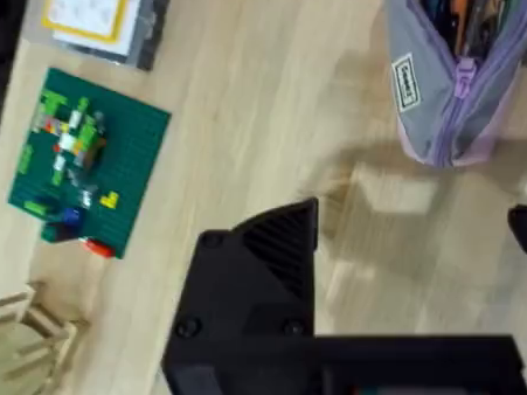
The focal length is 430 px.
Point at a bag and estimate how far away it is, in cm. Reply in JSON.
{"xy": [452, 92], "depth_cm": 28.0}
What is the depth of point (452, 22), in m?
0.33
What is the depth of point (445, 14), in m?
0.33
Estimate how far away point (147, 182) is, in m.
0.43
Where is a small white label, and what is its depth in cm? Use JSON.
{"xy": [403, 68], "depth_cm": 32.3}
